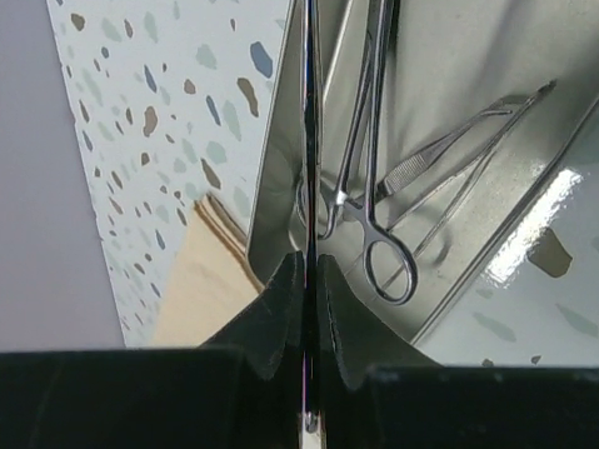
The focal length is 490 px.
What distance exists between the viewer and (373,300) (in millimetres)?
229

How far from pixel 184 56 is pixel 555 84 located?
0.179 meters

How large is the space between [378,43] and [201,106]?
12.6 cm

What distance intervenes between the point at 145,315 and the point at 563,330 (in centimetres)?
44.5

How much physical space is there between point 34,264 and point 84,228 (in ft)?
0.181

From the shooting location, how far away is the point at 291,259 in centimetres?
14.2

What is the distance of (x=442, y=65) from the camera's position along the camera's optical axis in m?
0.148

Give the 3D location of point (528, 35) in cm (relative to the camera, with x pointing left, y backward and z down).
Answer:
(-6.1, -12.6, -5.0)

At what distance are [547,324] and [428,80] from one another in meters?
0.094

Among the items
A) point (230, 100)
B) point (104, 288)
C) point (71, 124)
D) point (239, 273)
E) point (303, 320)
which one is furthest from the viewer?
point (104, 288)

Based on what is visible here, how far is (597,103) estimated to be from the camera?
123mm

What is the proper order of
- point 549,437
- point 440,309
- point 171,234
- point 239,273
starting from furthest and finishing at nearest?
point 171,234 > point 239,273 > point 440,309 > point 549,437

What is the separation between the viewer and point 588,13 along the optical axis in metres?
0.114

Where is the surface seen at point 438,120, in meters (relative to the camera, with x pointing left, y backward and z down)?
(-0.045, -0.158, -0.034)

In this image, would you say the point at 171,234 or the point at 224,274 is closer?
the point at 224,274

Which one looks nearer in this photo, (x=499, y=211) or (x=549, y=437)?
(x=549, y=437)

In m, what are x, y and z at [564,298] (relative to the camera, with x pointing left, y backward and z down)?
(-0.087, -0.159, 0.024)

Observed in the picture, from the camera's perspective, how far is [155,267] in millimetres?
430

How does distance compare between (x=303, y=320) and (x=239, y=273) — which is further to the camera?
(x=239, y=273)

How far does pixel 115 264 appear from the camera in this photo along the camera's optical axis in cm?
51.3

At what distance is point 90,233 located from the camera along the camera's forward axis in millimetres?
502

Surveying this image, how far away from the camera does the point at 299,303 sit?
0.344 ft

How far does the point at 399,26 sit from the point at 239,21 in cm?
8.2
